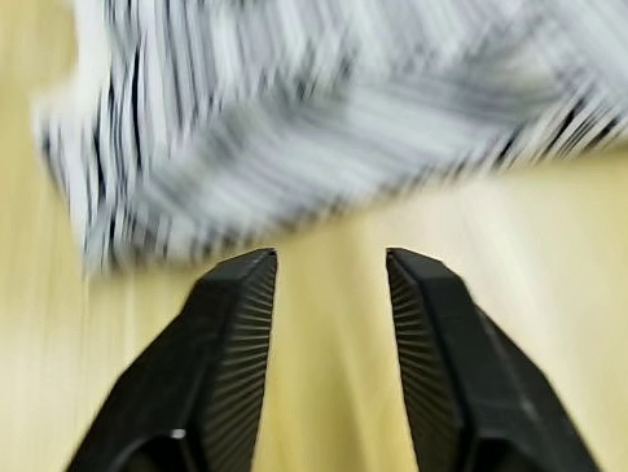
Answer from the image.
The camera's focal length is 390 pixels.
> The spot at x=580, y=457 from the spot at x=271, y=278, distance? (Unit: centimeters) Just the number.
6.9
> What depth would a depth sensor at the camera report for the spot at x=171, y=287? (Unit: centimeters) Just the number.
15.5
> Say the depth of the spot at x=91, y=212. (Unit: centimeters) Just the number.
16.8
> Does the gap between the lens and the spot at x=113, y=113 exceed 40cm?
nope
> How far is the spot at x=271, y=278 from me, looking through this camera? (Unit: centimeters) Just the number.
9.8
> What depth does the camera see the spot at x=580, y=457 at? (Unit: centimeters) Just the number.
4.9
